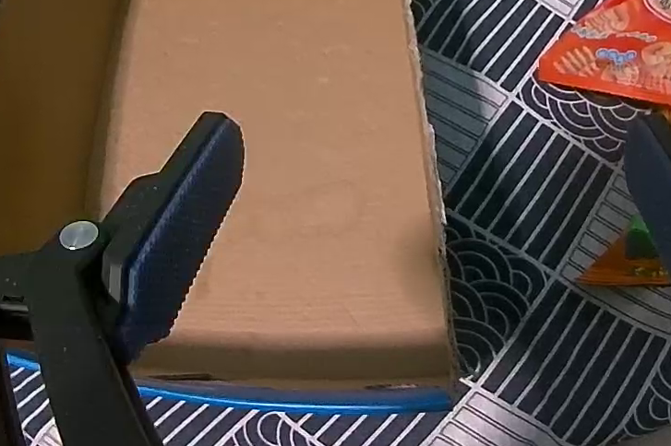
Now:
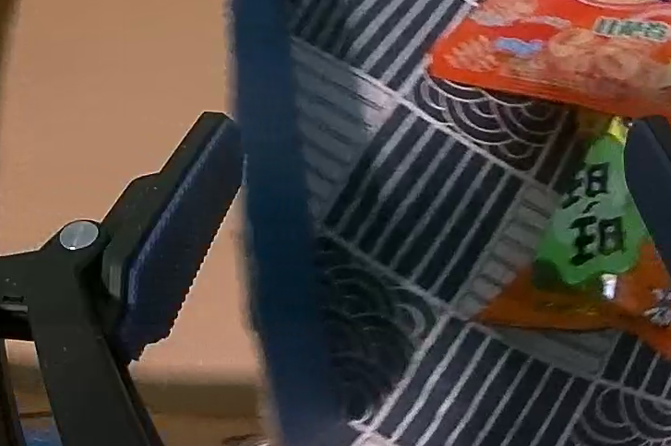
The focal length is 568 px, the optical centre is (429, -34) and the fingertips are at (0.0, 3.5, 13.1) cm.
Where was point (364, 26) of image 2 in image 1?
[481, 36]
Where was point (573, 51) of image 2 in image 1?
[662, 60]
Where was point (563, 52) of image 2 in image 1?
[653, 61]
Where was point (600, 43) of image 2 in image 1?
out of view
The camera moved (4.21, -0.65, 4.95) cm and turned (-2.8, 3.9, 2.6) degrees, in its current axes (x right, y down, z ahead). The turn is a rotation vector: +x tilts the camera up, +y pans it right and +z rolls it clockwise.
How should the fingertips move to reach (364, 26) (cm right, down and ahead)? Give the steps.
In image 1: (481, 36)
Lens distortion: small
With the camera's turn undone = (481, 36) rotated by (2.8, -3.9, -2.6) degrees = (445, 6)
Disparity in x = 445 - 364 = 81 px
Pixels from centre = 445 - 429 = 16 px
Depth = (focal length × move right - pixels from centre × move ahead) / disparity = (568 × 4.21 - 16 × 4.95) / 81 = (2391.28 - 79.2) / 81 = 2312.08 / 81 = 28.5 cm
Right of the camera = (x - centre x) × depth / focal length = (364 - 429) × 28.5 / 568 = -3.3 cm
Down from the camera = (y - centre y) × depth / focal length = (26 - (-34)) × 28.5 / 568 = 3.0 cm
From the fingertips = (right, down, depth) - fingertips = (-3.3, 3.0, 28.5) - (0.0, 3.5, 13.1) = (-3.3, -0.5, 15.4) cm
Between the fingers? no
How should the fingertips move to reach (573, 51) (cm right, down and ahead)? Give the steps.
In image 1: (662, 60)
Lens distortion: too large to triangulate
Depth by eye ≈ 23.8 cm
Right of the camera ≈ 6.2 cm
Down from the camera ≈ 3.7 cm
From the fingertips = (right, down, depth) - fingertips = (6.2, 3.7, 23.8) - (0.0, 3.5, 13.1) = (6.2, 0.2, 10.7) cm
Between the fingers? no
